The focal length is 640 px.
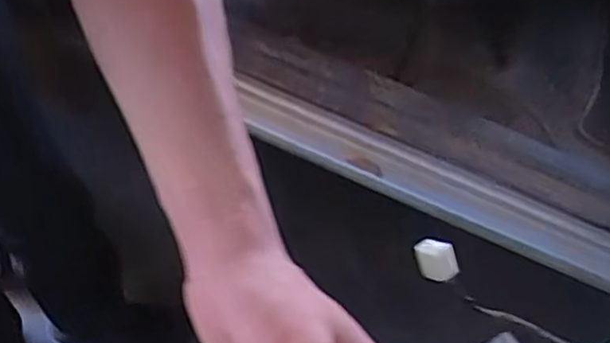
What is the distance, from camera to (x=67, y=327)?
3.729 ft

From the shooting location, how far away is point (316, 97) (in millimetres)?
958

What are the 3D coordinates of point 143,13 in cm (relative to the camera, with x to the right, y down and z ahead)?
(-8.7, -8.4, 36.6)

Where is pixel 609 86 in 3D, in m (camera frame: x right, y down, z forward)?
(0.481, -0.130, 1.016)

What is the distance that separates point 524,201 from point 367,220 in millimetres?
229

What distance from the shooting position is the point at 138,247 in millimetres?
1205

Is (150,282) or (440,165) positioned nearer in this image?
(440,165)

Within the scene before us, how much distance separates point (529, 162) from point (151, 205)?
26.82 inches

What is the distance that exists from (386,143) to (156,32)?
1.918 ft

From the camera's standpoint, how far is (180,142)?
354 mm

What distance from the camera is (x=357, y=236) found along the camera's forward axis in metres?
0.951

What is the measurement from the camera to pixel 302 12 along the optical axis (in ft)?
3.167

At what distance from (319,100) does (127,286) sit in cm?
52.8

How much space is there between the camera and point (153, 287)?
119.4 cm

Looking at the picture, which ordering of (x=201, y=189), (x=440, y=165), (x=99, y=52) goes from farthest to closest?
(x=440, y=165)
(x=99, y=52)
(x=201, y=189)

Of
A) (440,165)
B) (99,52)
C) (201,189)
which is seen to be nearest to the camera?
(201,189)

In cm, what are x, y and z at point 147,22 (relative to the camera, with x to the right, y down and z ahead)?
(-8.5, -7.9, 36.5)

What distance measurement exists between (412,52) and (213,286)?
702mm

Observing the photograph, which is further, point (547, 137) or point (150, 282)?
point (150, 282)

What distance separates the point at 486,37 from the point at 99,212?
741mm

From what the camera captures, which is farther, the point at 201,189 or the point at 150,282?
the point at 150,282

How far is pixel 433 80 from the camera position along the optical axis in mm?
956

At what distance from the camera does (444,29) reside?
3.083 ft
